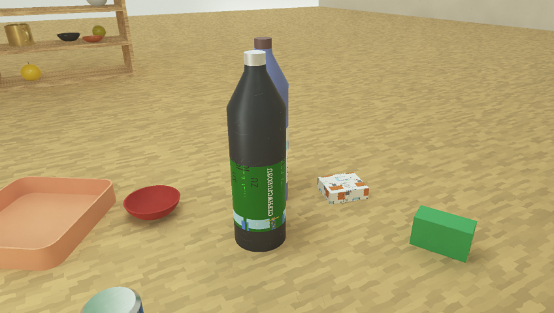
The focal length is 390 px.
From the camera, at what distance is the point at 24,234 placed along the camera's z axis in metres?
0.668

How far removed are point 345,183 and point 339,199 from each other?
0.041 meters

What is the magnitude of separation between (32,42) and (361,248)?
63.78 inches

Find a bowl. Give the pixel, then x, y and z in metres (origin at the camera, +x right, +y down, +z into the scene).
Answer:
[151,202], at (-0.245, 0.090, 0.753)

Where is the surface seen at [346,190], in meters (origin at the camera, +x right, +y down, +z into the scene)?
(0.135, 0.067, 0.750)

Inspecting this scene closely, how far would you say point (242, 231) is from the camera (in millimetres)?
619

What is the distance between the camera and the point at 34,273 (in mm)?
584

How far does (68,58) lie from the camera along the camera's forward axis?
6.955ft

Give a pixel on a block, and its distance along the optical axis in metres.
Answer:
[443,233], 0.600 metres

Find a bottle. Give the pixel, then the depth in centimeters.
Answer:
[257,157], 55.3 centimeters

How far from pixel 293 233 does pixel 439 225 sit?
0.237m

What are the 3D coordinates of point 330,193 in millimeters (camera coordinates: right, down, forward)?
(103, 72, 743)

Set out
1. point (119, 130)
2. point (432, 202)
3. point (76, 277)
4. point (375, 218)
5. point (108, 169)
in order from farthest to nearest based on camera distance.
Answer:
1. point (119, 130)
2. point (108, 169)
3. point (432, 202)
4. point (375, 218)
5. point (76, 277)

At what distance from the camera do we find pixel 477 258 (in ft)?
1.994

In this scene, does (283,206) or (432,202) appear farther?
(432,202)

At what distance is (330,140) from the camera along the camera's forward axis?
1.044 meters

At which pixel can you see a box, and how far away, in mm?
(342,188), 759 mm

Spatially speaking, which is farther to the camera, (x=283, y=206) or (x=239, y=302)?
(x=283, y=206)

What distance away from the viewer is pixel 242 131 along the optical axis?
53.9cm

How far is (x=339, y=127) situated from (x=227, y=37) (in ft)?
6.272

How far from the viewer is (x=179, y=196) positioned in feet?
2.376
